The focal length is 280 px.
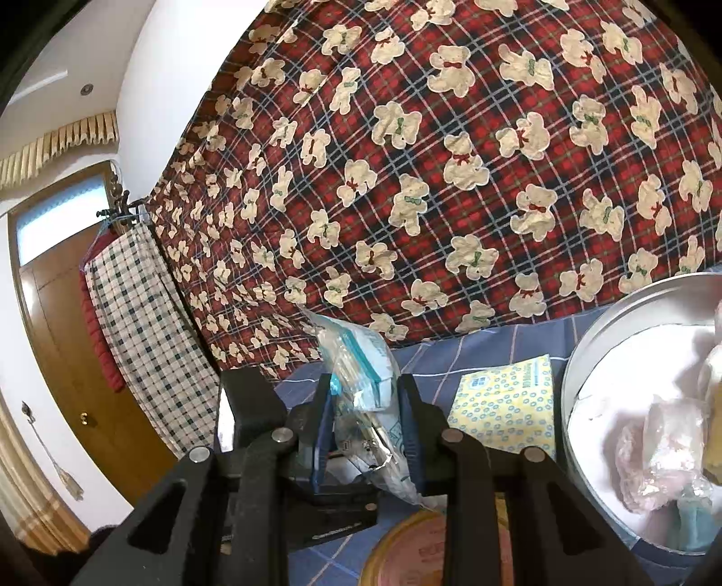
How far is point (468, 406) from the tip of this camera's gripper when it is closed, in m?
0.127

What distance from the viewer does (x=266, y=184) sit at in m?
0.474

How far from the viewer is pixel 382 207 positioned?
1.238ft

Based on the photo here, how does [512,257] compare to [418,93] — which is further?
[512,257]

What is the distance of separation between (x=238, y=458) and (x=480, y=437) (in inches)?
6.54

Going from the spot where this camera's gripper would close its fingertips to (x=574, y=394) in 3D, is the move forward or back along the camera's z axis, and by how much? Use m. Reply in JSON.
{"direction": "forward", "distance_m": 0.050}

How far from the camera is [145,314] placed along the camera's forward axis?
0.834 meters

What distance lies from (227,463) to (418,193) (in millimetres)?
361

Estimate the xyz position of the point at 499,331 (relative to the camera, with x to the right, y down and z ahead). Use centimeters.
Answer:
(20.0, 3.1, 37.6)

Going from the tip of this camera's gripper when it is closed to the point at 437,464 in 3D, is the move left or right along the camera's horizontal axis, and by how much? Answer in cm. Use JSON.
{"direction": "right", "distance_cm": 1.9}

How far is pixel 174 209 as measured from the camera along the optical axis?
73.0cm

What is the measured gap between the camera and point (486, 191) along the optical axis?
0.301 meters

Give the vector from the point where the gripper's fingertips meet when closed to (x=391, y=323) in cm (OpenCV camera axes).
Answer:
(4.8, -1.3, 35.9)

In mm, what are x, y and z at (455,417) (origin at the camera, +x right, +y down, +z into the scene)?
(75, 88, 209)

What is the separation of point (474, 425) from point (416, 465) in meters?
0.141

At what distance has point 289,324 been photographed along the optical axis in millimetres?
662

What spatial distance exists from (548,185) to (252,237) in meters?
0.553

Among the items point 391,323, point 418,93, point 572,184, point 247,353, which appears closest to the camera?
point 572,184

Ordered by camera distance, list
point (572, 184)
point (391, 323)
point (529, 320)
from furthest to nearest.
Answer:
point (391, 323), point (529, 320), point (572, 184)

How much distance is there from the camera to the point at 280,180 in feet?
1.469

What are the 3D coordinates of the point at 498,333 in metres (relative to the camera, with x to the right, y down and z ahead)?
(0.197, 0.033, 0.372)

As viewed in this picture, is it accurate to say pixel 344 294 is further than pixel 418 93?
Yes

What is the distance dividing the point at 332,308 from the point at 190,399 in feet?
2.633

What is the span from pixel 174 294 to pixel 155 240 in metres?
0.249

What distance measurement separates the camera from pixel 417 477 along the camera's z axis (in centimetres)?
6.8

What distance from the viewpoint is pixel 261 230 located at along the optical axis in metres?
0.526
